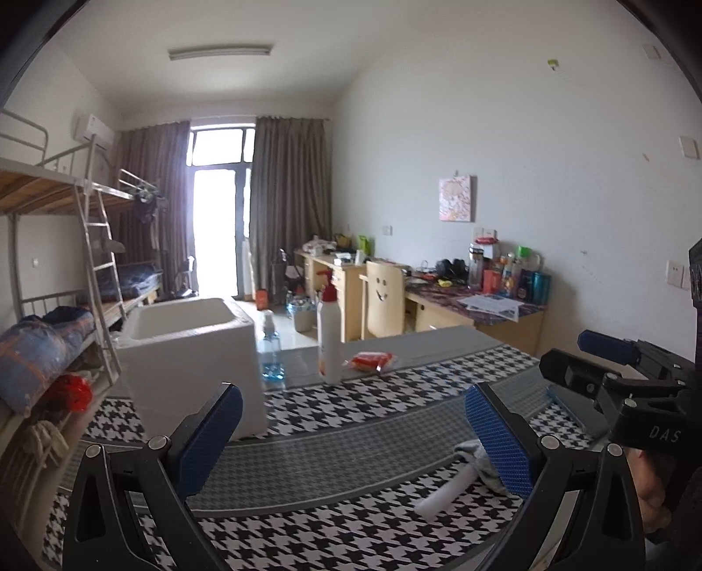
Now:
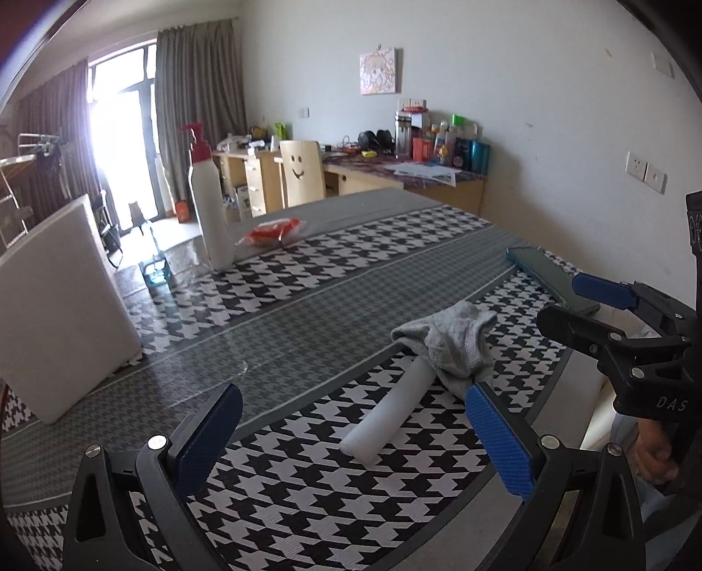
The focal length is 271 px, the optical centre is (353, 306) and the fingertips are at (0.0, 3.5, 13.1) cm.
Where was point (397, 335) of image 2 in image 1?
[457, 449]
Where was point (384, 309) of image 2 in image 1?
[450, 432]
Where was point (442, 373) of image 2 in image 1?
[482, 474]
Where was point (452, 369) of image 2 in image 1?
[489, 471]
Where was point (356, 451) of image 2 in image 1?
[423, 513]
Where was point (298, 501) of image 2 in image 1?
[383, 536]
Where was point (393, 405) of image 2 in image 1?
[448, 490]
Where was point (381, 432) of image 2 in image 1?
[439, 504]
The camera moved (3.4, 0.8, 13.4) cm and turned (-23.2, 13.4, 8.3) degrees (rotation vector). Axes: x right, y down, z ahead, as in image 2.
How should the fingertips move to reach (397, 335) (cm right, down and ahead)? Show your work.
Match in image 1: (457, 449)
Lens distortion: too large to triangulate
Depth: about 22.6 cm
Right of the camera: about 3.8 cm
Down from the camera: about 2.5 cm
Offset = (right, down, depth) - fingertips = (3.8, 2.5, 22.6) - (0.0, 3.5, 13.1) = (3.8, -1.0, 9.5) cm
Would the fingertips close on that exact spot? no
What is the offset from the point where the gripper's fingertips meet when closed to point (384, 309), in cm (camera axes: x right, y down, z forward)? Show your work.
Match in image 1: (450, 432)
Lens distortion: too large to triangulate
Depth: about 27.0 cm
Right of the camera = (x - centre x) * depth / focal length = (384 - 353) * 27.0 / 271 = 3.1 cm
Down from the camera = (y - centre y) * depth / focal length = (309 - 306) * 27.0 / 271 = 0.3 cm
Offset = (right, down, depth) - fingertips = (3.1, 0.3, 27.0) - (0.0, 3.5, 13.1) = (3.1, -3.2, 13.9) cm
Would the fingertips close on that exact spot? no
